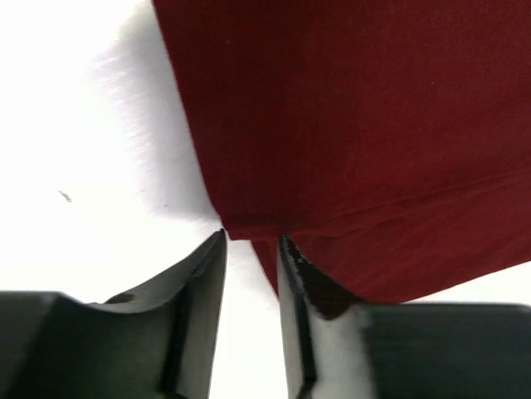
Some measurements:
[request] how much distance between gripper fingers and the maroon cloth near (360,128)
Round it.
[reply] Estimated at 7 centimeters.
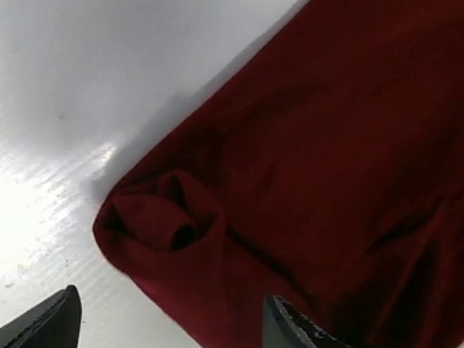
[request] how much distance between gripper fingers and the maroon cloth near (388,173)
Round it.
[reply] Estimated at 13 centimeters.
